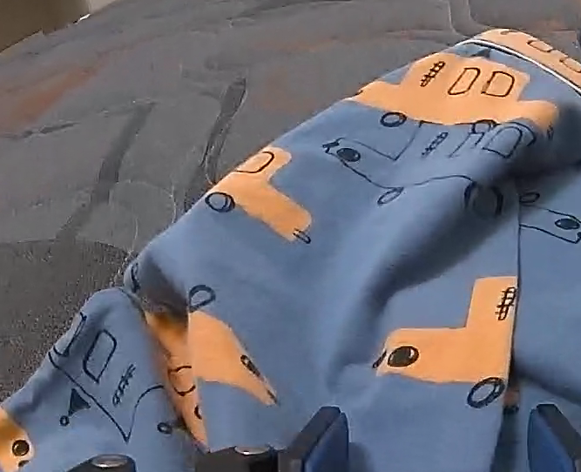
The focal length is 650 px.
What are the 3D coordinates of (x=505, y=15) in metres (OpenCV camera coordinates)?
(0.160, -0.174, 0.468)

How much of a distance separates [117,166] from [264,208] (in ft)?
0.745

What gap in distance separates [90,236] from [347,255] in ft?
0.603

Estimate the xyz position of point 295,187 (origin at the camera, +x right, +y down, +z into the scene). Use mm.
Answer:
(2, -17, 230)

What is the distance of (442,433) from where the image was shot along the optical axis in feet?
0.488

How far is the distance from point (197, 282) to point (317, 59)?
0.327 meters

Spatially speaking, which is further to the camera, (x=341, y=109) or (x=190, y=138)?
(x=190, y=138)

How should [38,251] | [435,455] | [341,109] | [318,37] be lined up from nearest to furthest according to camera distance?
1. [435,455]
2. [341,109]
3. [38,251]
4. [318,37]

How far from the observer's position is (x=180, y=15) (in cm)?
86.9

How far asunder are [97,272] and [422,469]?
0.678 feet

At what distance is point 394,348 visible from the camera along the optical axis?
17.8 centimetres

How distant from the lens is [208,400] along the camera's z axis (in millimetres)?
168

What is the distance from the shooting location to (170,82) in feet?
1.853

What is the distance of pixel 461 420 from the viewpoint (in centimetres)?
15.0

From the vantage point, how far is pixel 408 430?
15.3 centimetres

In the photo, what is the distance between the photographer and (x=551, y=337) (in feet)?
0.556

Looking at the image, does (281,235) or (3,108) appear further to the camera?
(3,108)
